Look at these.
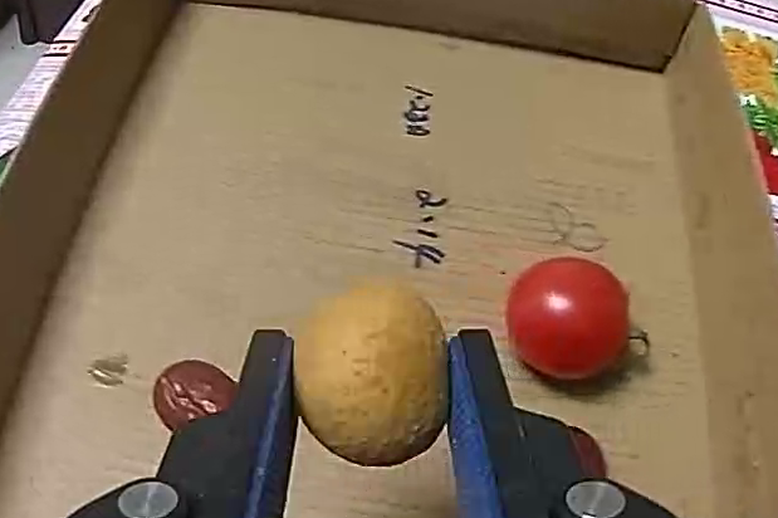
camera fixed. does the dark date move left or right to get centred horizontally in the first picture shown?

Right.

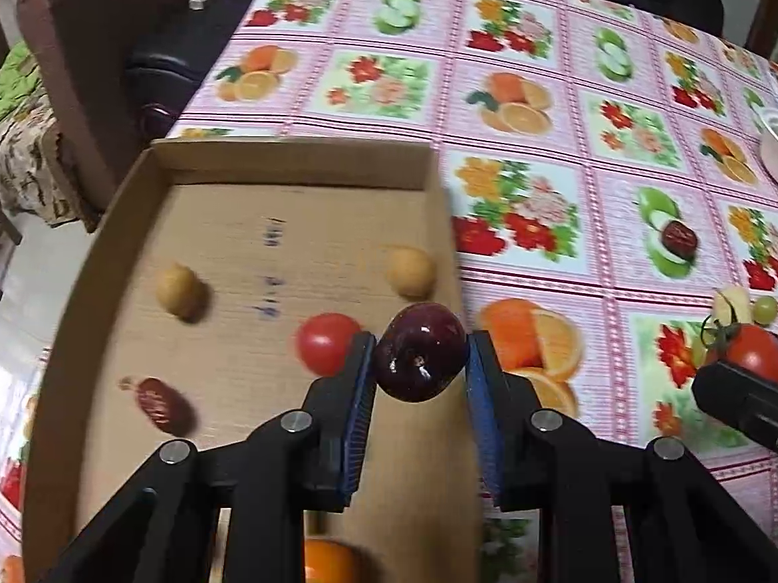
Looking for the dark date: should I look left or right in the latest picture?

Left.

